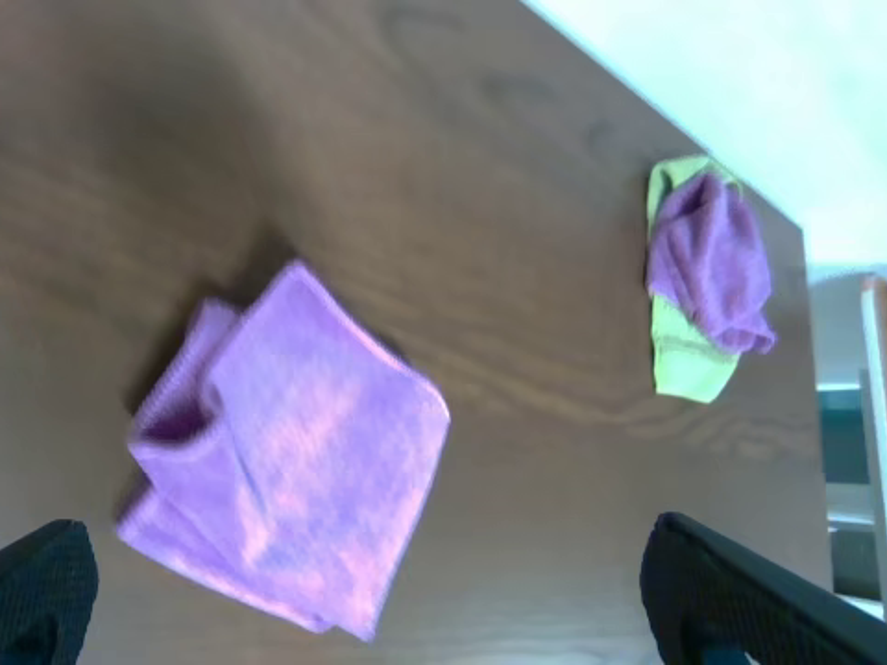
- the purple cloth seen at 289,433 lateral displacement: 3.2 cm left.
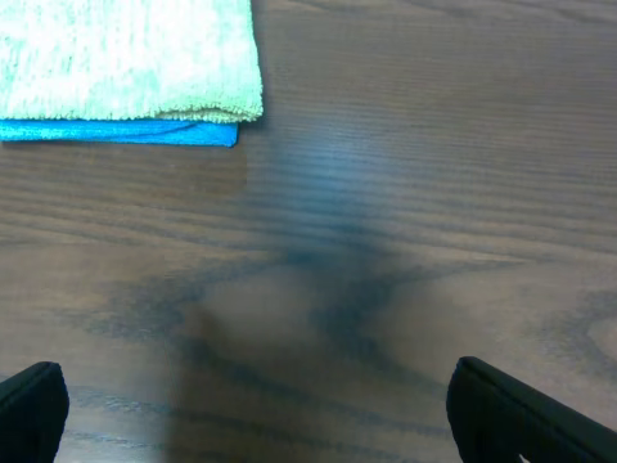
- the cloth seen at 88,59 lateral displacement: 8.0 cm left.
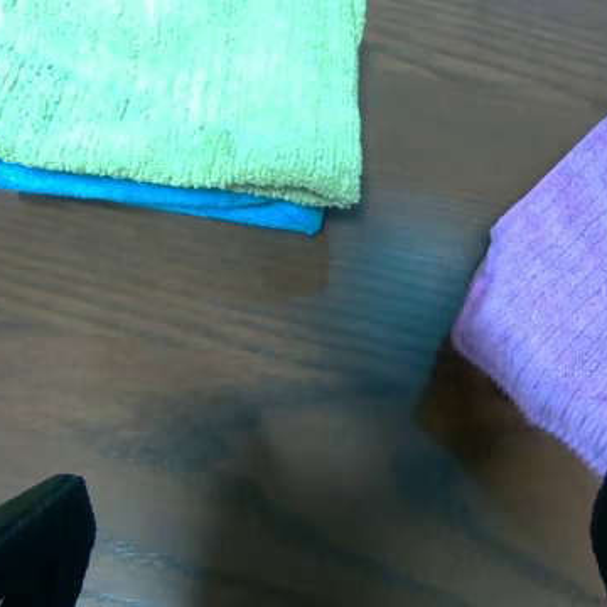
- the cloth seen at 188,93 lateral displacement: 5.8 cm left.
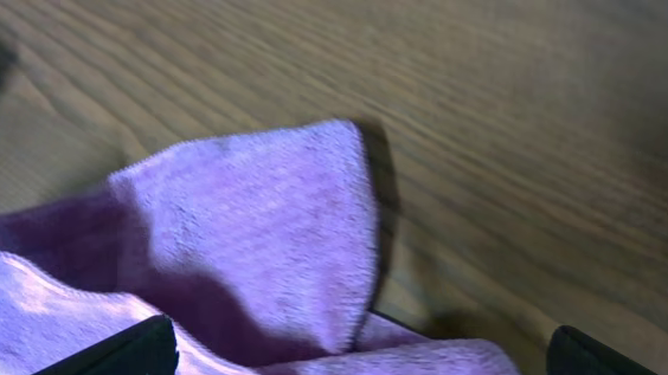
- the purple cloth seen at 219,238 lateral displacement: 7.6 cm left.
